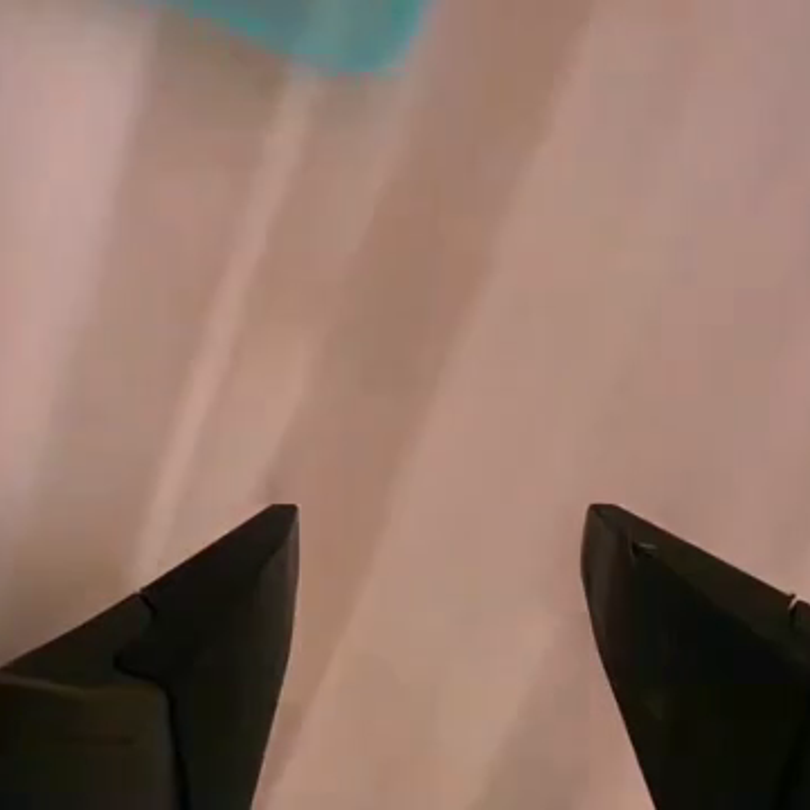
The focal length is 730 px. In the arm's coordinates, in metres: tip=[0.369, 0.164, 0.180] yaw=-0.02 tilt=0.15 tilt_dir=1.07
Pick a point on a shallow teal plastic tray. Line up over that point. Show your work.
Shallow teal plastic tray: at (345, 34)
Going straight down, the gripper lands at: (375, 361)
Error right in the image ~ -0.009 m
Error up in the image ~ 0.119 m
Image right, in the arm's axes = (cos(yaw), sin(yaw)) = (cos(-0.02), sin(-0.02)) = (1.000, -0.020)
Image up, in the arm's axes = (-sin(yaw), cos(yaw)) = (0.020, 1.000)
Move = error right * image right + error up * image up = -0.009 * (1.000, -0.020) + 0.119 * (0.020, 1.000) = (-0.007, 0.119) m
New position = tip + move = (0.369, 0.164) + (-0.007, 0.119) = (0.362, 0.283) m
Distance to move = sqrt((-0.007)**2 + 0.119**2) = 0.119 m
Lined up before moving (within 0.02 m)? 0.119 >= 0.02, so no
